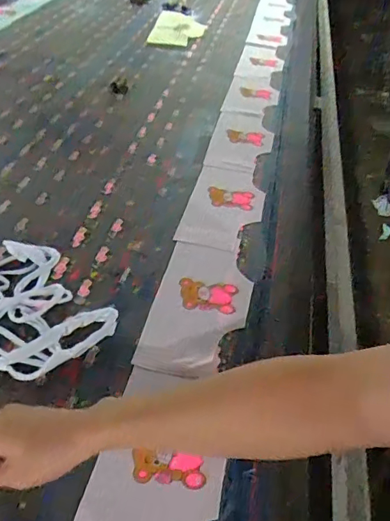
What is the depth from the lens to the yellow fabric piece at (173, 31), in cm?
162.3
